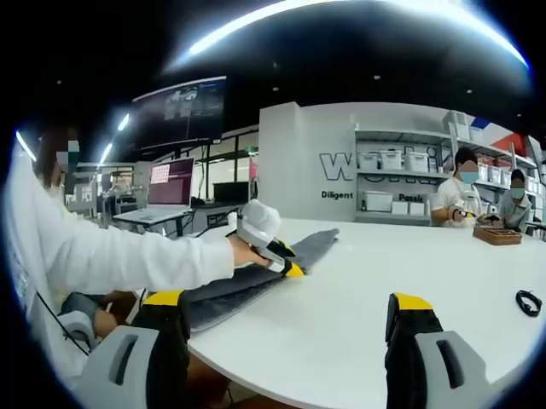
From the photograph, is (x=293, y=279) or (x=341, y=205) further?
(x=341, y=205)

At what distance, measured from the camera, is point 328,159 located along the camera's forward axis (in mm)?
2838

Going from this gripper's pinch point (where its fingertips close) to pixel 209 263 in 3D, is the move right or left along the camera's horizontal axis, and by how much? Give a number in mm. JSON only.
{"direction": "left", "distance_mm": 131}

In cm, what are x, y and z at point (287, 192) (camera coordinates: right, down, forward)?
(7.4, -35.1, 306.9)

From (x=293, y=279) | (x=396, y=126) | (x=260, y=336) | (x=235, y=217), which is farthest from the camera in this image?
(x=396, y=126)

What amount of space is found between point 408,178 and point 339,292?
110.14 inches

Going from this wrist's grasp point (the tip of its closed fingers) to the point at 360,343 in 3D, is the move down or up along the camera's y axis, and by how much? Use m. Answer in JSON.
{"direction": "down", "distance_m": 0.132}

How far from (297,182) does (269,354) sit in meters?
2.939

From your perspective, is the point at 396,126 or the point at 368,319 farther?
the point at 396,126

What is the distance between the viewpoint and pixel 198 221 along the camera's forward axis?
7.779ft

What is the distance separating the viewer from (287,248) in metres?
0.436

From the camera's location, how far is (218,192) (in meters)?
4.023

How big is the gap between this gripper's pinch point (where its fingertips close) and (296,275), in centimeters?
27.4

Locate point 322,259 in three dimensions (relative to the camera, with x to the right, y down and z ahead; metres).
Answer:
(0.125, 0.146, 0.543)

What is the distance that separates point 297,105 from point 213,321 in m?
3.363

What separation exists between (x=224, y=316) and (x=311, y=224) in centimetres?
95.3

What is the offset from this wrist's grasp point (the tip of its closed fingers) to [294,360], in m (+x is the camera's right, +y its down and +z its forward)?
(0.004, 0.134, 0.045)

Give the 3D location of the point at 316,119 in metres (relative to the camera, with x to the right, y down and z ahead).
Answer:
(0.596, -1.627, 2.822)

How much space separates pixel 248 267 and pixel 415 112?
3387mm

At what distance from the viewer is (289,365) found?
0.542 ft

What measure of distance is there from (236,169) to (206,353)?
4243 mm

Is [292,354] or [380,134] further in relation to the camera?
[380,134]

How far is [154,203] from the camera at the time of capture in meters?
0.766

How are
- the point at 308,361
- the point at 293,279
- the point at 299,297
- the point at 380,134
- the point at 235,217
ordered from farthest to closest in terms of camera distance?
the point at 380,134, the point at 235,217, the point at 293,279, the point at 299,297, the point at 308,361

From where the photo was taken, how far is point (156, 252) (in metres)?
0.230

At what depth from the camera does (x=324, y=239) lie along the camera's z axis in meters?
0.710

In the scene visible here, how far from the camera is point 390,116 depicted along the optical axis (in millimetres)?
2291
